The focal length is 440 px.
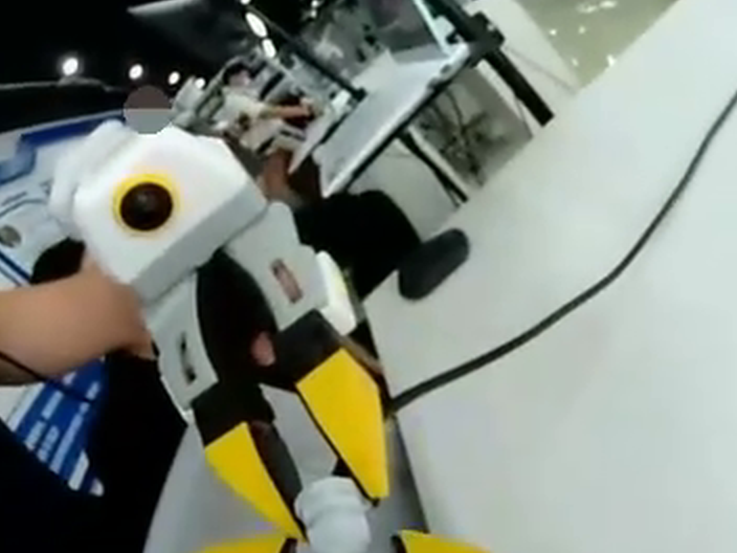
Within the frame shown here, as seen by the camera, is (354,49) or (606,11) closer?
(606,11)

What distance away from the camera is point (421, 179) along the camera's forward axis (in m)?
1.82

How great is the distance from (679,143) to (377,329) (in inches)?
15.59

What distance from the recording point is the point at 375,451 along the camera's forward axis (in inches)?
5.19

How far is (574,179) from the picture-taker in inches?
16.67

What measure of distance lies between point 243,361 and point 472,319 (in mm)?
274

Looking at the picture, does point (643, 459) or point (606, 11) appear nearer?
point (643, 459)

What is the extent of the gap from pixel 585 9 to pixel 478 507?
3.95m

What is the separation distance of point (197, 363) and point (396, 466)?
0.815 ft

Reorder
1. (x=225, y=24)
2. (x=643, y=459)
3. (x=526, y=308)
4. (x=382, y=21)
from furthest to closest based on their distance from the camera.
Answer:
(x=225, y=24) → (x=382, y=21) → (x=526, y=308) → (x=643, y=459)

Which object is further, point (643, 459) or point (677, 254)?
point (677, 254)

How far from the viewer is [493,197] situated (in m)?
0.53

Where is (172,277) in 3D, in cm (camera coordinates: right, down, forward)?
(-8.3, -0.1, 17.6)

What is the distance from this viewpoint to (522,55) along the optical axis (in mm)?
1681

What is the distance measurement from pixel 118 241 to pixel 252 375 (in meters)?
0.08

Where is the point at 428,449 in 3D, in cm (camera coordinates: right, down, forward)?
(5.0, 13.6, 33.3)

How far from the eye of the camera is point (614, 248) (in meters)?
0.32

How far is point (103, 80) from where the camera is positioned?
3.17m

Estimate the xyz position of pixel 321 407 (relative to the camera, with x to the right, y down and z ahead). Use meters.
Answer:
(-0.015, 0.044, 0.143)

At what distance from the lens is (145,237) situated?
0.496ft

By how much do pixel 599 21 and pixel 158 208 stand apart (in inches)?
137.30

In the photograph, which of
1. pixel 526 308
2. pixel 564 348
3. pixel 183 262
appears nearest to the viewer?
pixel 183 262

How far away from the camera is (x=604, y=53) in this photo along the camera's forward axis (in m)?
2.21
